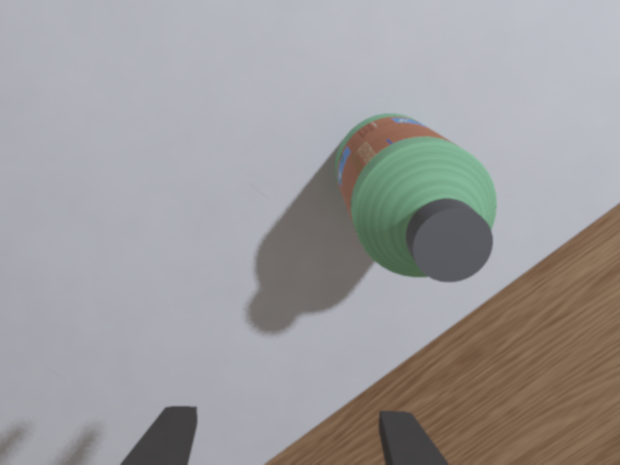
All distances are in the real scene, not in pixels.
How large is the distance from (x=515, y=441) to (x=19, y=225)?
1.406 m

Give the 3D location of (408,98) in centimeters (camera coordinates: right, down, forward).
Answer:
(5.7, -7.8, 32.1)

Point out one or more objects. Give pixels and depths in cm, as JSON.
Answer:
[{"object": "bottle", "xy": [417, 199], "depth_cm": 22.0}]

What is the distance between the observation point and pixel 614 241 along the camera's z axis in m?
1.244

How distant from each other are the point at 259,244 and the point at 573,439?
1.392 meters

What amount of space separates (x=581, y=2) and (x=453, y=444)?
131.3 centimetres

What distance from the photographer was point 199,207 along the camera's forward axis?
0.336 metres

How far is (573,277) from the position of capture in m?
1.269

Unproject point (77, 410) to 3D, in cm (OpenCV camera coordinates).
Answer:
(-16.7, 12.8, 38.3)

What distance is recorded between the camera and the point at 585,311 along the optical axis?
4.268 feet

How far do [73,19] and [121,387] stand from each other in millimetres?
242

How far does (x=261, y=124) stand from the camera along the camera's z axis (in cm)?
32.1

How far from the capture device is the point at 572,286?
127.7 cm

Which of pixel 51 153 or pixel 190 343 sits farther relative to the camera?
pixel 190 343

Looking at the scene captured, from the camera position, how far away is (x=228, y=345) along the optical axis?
14.59 inches

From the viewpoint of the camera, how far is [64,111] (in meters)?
0.313

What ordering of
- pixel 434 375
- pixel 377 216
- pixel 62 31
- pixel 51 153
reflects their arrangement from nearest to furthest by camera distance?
pixel 377 216, pixel 62 31, pixel 51 153, pixel 434 375

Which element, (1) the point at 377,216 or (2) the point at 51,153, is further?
(2) the point at 51,153
